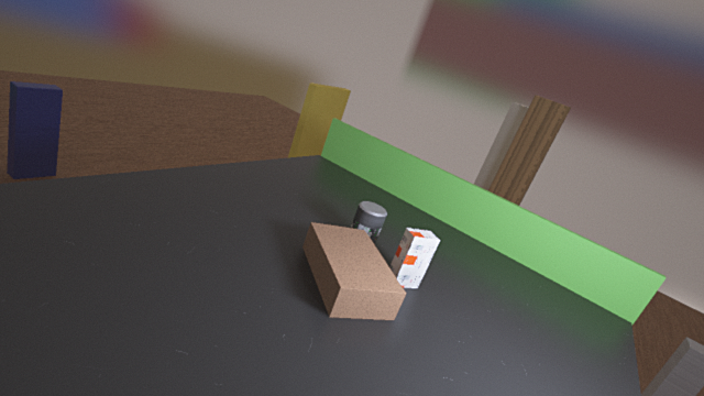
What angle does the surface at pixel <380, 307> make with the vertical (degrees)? 0
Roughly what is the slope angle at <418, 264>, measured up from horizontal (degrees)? 90
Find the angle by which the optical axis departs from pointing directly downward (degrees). 70
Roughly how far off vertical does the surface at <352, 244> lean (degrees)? 90
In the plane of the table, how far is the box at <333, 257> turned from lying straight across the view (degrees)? 71
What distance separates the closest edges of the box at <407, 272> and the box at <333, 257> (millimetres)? 47
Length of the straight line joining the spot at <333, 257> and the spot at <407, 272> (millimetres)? 195
